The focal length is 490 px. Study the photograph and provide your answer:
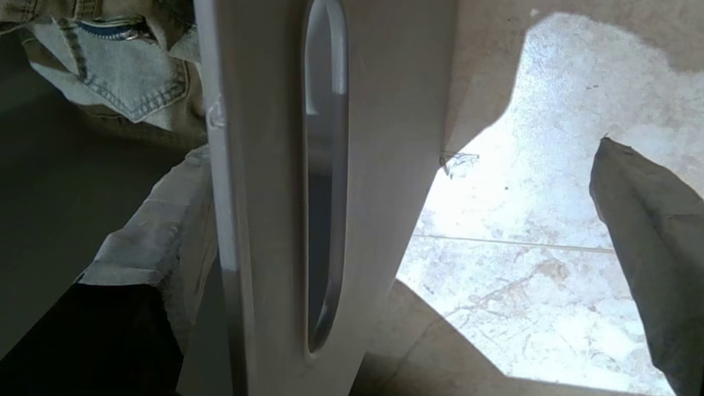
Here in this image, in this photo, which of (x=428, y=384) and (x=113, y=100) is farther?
(x=428, y=384)

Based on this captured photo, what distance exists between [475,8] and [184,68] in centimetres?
21.3

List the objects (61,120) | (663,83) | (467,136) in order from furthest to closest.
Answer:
(61,120) > (467,136) > (663,83)

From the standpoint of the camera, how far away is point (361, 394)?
1.681 ft

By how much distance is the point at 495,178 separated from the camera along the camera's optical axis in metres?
0.362

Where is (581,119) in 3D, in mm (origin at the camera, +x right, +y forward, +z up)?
(159, 323, 54)

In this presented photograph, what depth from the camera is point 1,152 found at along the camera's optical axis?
0.358 meters

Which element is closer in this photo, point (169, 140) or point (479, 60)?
point (479, 60)

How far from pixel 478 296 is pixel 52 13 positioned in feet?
1.171

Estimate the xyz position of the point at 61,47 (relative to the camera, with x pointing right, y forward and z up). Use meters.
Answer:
(-0.219, 0.369, 0.114)

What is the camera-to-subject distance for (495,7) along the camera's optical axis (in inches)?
12.30

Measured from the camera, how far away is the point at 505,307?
407 mm

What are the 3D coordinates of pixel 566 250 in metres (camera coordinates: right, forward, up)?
(0.167, 0.367, -0.041)

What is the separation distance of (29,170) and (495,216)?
35.4cm

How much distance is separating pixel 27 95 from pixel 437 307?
1.268 ft

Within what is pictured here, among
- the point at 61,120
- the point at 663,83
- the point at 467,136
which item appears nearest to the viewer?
the point at 663,83

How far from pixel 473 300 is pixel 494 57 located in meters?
0.205

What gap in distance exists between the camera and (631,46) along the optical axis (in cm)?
29.4

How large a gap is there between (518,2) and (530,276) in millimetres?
211

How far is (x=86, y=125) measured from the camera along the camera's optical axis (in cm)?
44.1

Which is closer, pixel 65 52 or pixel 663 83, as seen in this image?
pixel 663 83

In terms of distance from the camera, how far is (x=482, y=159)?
14.16 inches

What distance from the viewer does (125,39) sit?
1.086 feet
